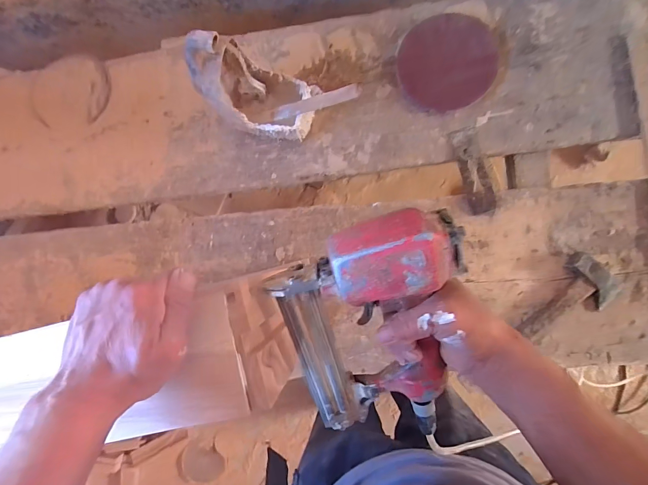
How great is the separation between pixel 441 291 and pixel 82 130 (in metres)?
0.778

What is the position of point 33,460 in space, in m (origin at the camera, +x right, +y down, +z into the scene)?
(-0.180, 0.135, 0.216)

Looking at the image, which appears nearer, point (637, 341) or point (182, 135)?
point (637, 341)

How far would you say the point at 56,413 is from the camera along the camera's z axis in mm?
234

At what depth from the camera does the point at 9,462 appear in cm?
21.6

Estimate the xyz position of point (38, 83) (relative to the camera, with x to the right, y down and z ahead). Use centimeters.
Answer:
(-61.3, -34.3, 75.4)

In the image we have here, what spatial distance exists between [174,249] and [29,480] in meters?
0.504

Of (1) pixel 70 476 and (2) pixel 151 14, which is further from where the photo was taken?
(2) pixel 151 14

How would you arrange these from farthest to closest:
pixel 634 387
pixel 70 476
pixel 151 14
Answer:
pixel 634 387, pixel 151 14, pixel 70 476

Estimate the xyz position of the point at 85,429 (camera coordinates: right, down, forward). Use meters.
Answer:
(-0.160, 0.126, 0.236)

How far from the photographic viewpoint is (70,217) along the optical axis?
1441mm

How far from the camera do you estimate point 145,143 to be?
70.4 cm

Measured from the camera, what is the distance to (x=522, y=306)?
591 mm

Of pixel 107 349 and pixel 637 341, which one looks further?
pixel 637 341

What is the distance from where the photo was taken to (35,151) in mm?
730

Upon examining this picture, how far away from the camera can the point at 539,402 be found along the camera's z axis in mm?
294

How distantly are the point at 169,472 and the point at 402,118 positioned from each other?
1516mm

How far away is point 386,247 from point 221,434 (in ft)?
4.551

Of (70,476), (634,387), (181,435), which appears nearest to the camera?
(70,476)

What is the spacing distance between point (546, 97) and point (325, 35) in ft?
1.351

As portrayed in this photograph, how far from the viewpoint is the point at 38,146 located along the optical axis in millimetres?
729

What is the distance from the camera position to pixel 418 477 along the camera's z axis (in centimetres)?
42.3

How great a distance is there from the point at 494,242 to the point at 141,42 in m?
0.954
